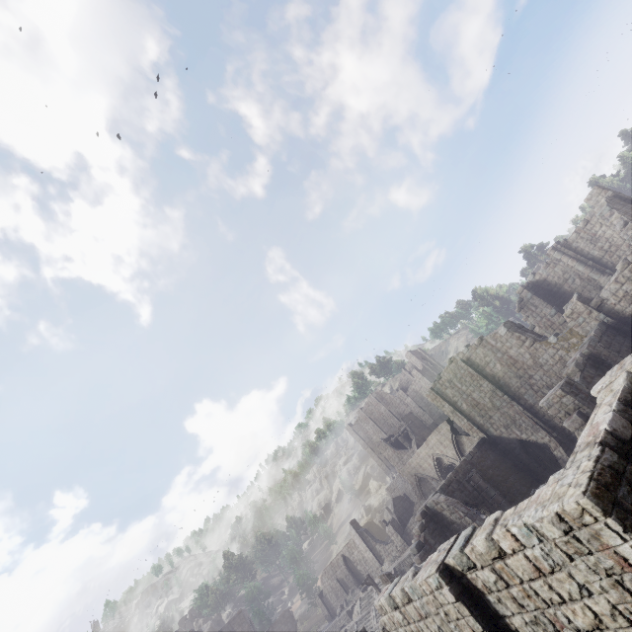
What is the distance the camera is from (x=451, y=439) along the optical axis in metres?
31.6

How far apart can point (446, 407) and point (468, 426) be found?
2.41 meters

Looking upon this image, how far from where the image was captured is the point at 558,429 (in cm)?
2398

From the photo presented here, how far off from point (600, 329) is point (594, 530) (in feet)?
63.6

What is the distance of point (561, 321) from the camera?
27.9m

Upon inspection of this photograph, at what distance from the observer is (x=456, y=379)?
29312 millimetres

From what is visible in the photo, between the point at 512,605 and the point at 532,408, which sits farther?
the point at 532,408

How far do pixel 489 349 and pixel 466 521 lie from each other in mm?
12836

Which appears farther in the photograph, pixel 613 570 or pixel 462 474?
pixel 462 474

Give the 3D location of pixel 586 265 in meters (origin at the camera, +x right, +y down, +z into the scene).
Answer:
(22.81, -4.30, 26.69)

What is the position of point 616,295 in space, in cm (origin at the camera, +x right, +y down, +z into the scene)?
(1815, -122, 1908)

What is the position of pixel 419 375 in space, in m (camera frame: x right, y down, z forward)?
(18.13, 10.50, 55.53)

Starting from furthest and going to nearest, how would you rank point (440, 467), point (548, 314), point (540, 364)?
point (440, 467)
point (548, 314)
point (540, 364)

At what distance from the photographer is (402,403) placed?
58281 millimetres

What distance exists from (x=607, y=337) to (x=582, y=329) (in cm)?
260

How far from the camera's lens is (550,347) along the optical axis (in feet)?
74.1

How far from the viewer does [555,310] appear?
28.4m

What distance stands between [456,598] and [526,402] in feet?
73.0

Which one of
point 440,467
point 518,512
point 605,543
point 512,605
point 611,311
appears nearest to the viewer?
point 605,543

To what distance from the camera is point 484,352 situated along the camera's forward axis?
86.9ft

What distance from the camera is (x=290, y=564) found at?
238ft

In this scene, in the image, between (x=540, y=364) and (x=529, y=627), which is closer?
(x=529, y=627)

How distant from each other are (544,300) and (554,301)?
0.95 m
